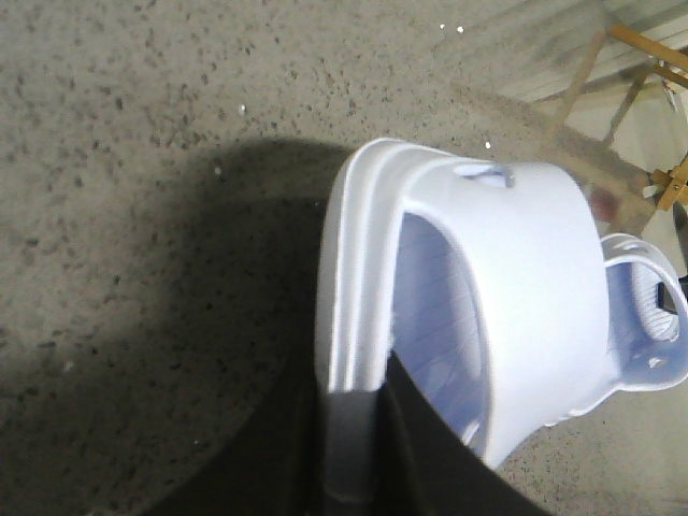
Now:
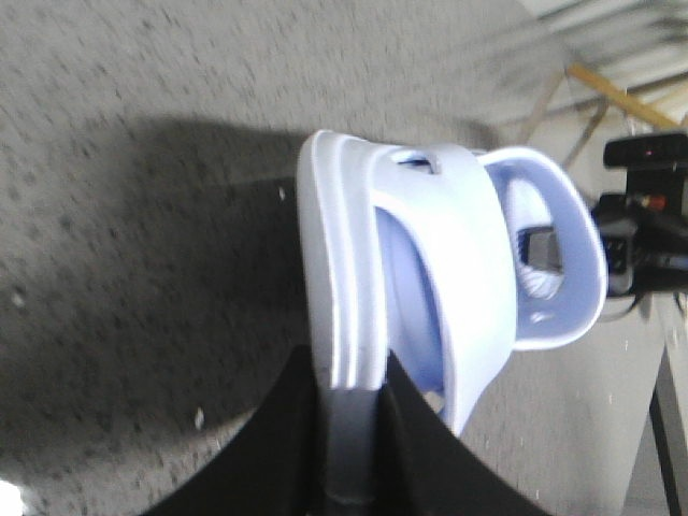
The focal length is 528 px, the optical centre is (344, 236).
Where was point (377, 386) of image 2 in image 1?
moved
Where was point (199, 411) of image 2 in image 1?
hidden
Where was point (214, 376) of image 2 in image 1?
hidden
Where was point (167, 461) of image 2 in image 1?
hidden
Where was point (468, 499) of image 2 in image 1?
on the gripper
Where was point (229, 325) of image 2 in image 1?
hidden
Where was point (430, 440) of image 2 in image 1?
on the gripper
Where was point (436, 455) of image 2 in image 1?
on the gripper
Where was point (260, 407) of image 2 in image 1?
on the gripper
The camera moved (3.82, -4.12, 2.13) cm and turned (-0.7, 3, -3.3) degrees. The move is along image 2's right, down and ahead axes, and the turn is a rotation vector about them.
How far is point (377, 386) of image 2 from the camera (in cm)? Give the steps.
In image 1: it moved, so can't triangulate
Depth ≈ 9.6 cm
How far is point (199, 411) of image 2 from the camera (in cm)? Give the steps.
In image 1: hidden, so can't triangulate
Depth ≈ 17.7 cm
